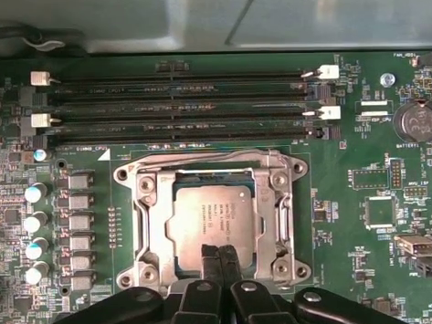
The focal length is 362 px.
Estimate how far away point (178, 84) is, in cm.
19.2
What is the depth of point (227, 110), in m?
0.192
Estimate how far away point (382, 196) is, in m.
0.198
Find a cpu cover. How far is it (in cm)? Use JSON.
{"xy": [152, 212], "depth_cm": 18.5}
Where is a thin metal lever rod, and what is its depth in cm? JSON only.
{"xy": [206, 157], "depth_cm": 19.0}
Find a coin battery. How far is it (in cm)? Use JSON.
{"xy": [415, 121], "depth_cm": 19.3}
